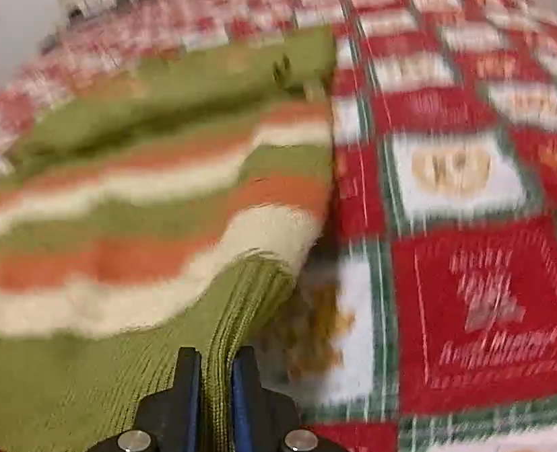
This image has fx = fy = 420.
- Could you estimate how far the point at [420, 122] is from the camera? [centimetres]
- 31 centimeters
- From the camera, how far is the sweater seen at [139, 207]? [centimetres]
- 30 centimeters
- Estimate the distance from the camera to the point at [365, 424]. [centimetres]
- 15 centimeters
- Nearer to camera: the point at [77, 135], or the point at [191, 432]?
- the point at [191, 432]
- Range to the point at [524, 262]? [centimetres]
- 19 centimeters
